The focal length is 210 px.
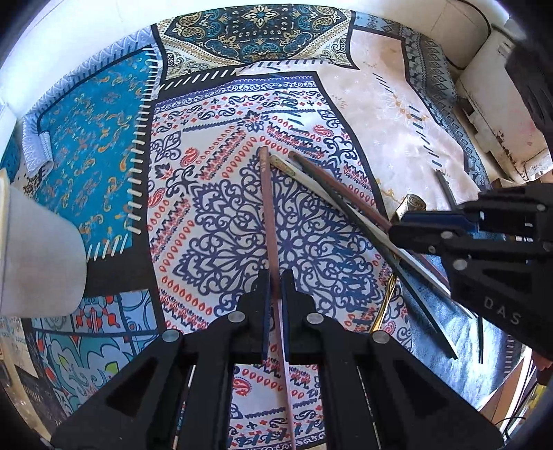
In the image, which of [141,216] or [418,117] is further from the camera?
[418,117]

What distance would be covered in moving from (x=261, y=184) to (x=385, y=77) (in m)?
0.246

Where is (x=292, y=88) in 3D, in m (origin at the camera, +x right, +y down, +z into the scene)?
(0.015, -0.132, 0.180)

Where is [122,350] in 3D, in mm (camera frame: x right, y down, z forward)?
(-110, 91, 101)

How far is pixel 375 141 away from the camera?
0.167m

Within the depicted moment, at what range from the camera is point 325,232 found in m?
0.140

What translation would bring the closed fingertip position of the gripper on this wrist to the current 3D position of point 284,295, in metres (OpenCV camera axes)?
(0.004, 0.000, -0.032)

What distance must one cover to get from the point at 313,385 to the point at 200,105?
240 mm

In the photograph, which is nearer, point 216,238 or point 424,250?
point 424,250

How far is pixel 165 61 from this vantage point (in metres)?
0.178

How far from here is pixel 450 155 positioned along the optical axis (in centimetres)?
18.0

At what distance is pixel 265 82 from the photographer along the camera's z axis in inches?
7.05

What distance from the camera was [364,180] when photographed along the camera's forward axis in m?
0.154

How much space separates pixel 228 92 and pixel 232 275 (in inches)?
6.24

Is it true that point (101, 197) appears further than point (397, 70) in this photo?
No

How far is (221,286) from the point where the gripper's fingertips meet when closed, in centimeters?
3.5

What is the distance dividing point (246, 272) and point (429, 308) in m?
0.145

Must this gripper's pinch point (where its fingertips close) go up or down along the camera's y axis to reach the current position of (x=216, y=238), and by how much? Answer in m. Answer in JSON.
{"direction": "up", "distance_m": 0.025}

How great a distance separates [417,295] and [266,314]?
122 millimetres

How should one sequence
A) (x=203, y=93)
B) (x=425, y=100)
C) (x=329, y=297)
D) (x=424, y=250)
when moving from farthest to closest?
(x=425, y=100), (x=203, y=93), (x=329, y=297), (x=424, y=250)

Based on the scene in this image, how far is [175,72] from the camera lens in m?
0.179

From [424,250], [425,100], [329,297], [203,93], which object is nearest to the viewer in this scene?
[424,250]

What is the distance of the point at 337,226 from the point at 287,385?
11.5cm

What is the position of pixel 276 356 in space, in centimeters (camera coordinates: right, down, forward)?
(0.0, 8.4, 11.5)

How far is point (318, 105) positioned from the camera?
176mm

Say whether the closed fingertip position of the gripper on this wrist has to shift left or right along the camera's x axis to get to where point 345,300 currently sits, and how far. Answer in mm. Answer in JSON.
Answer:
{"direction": "right", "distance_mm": 45}

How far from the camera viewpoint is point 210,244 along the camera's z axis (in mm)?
131
